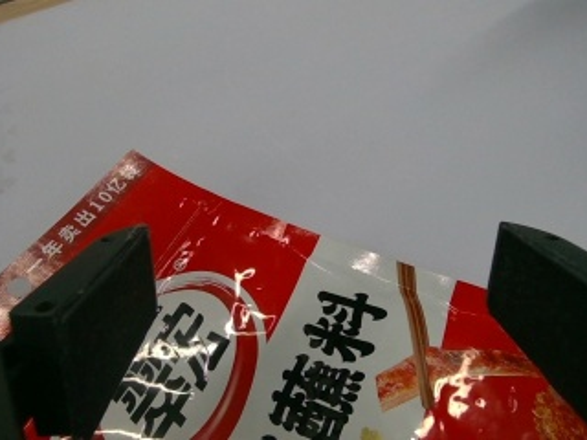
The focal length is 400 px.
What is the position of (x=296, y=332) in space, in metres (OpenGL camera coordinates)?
(0.001, -0.042, -0.149)

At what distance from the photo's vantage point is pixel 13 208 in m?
0.19

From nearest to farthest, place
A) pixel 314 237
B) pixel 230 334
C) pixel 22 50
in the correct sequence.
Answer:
pixel 230 334 < pixel 314 237 < pixel 22 50

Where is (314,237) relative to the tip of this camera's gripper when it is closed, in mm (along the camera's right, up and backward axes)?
(4, 0, -63)

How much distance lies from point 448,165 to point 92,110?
0.684ft

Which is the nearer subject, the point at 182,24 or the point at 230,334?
the point at 230,334

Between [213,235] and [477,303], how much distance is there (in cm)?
11.0

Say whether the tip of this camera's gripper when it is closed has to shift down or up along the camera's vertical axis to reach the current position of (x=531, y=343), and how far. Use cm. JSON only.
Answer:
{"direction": "down", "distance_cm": 1.9}

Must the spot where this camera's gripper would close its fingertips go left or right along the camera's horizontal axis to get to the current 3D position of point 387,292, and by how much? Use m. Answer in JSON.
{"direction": "right", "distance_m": 0.031}

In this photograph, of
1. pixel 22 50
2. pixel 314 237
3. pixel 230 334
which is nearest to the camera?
pixel 230 334

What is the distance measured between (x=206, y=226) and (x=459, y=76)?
0.19 m

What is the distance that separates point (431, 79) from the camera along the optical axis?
25.6 centimetres

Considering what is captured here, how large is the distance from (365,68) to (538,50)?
12.2 cm

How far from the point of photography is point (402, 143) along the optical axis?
21.9cm

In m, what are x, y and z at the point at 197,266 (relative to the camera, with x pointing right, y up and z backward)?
(-0.041, -0.020, -0.167)

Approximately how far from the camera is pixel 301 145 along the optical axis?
0.719 ft

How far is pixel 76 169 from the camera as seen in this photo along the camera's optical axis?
0.683ft

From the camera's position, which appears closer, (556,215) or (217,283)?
(217,283)

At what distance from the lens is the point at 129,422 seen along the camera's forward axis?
132mm

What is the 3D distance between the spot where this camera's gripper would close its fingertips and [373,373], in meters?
0.05

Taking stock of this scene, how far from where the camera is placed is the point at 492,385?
0.13m

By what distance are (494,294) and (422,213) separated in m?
0.10

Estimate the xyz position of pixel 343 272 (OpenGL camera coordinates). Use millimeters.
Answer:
(20, -21, -164)

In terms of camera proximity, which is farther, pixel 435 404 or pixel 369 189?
pixel 369 189

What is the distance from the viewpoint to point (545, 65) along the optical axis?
266 millimetres

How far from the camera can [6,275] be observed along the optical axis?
0.15m

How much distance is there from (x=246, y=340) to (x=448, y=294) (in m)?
0.08
